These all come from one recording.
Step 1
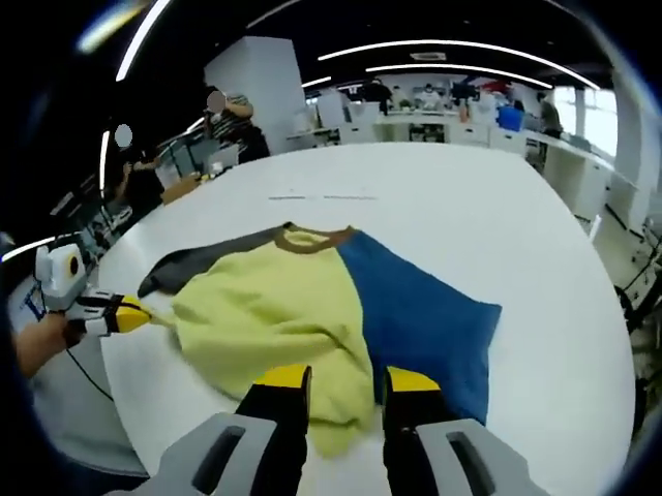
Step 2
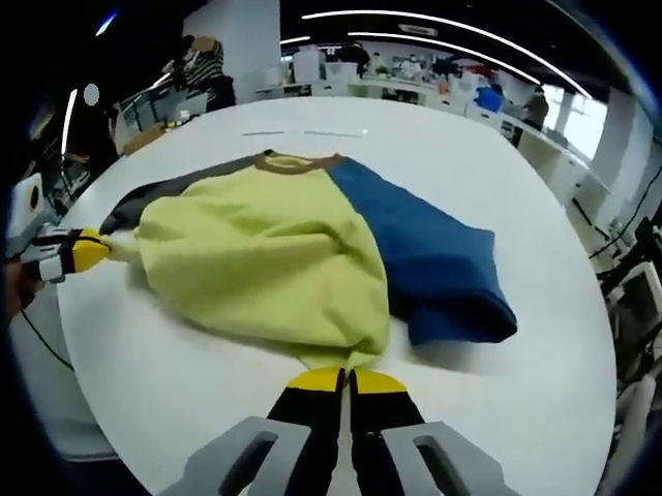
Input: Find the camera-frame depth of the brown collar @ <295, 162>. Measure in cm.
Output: Close to 27.5 centimetres.
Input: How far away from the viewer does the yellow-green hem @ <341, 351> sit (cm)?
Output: It's 12.6 centimetres away.
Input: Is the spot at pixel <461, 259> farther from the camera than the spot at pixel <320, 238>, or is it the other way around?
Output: I'd go with the spot at pixel <320, 238>.
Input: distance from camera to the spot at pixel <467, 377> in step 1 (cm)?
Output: It's 10.6 centimetres away.
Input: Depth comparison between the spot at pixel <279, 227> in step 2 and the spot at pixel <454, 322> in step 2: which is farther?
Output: My answer is the spot at pixel <279, 227> in step 2.
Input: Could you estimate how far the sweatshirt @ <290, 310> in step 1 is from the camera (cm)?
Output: About 20.5 centimetres from the camera.
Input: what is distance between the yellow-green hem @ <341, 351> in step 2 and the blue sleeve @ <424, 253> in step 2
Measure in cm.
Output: Estimated: 8.5 centimetres.
